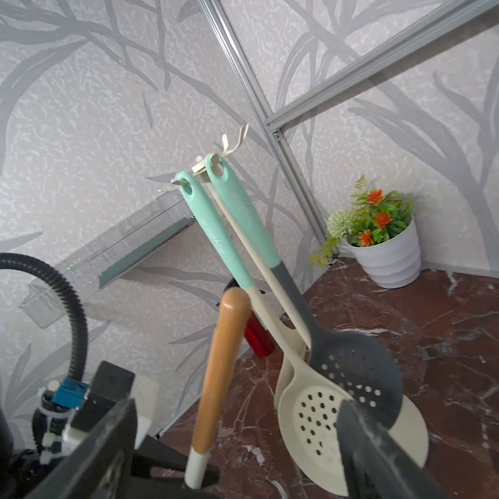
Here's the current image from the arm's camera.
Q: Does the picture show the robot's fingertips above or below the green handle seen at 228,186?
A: below
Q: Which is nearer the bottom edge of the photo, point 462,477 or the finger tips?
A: point 462,477
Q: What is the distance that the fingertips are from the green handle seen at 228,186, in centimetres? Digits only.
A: 17.4
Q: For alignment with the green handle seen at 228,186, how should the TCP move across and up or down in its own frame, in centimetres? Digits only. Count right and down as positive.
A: (-0.7, -2.8)
